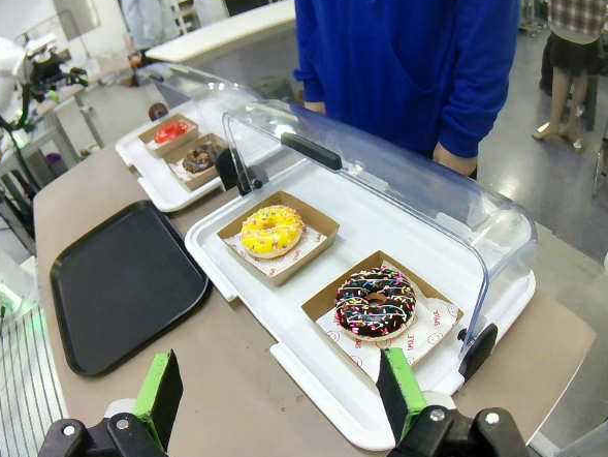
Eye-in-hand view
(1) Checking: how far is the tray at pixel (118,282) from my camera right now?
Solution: It's 0.582 m away.
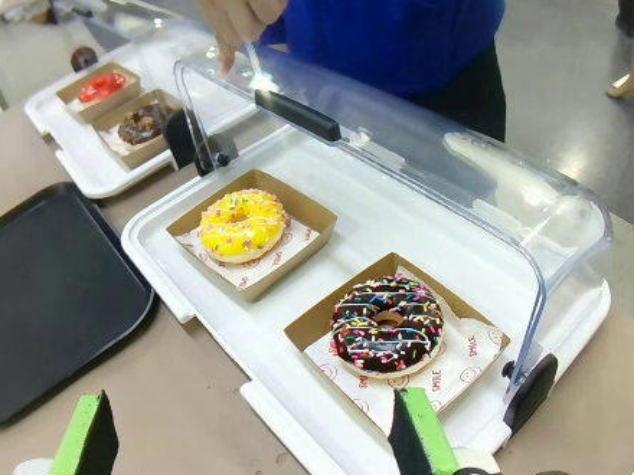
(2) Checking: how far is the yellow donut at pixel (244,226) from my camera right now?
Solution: It's 0.526 m away.
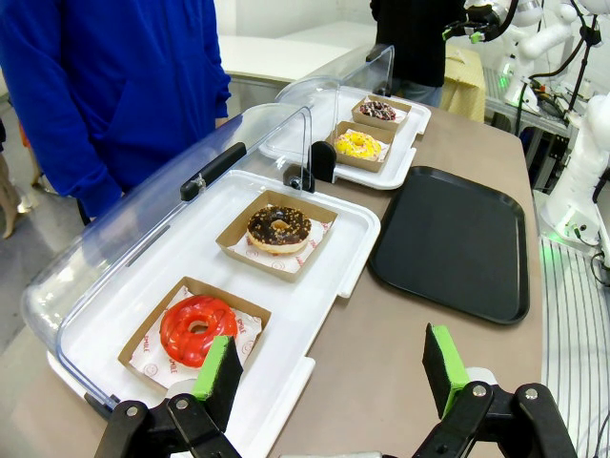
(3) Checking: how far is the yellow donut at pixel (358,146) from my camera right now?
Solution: It's 0.683 m away.
